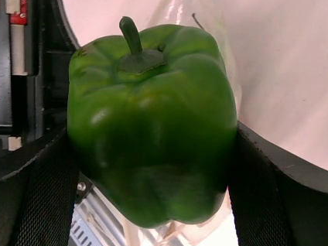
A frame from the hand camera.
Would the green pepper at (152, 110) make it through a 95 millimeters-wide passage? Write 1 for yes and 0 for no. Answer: 1
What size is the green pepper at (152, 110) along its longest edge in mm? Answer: 91
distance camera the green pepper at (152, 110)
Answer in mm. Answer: 100
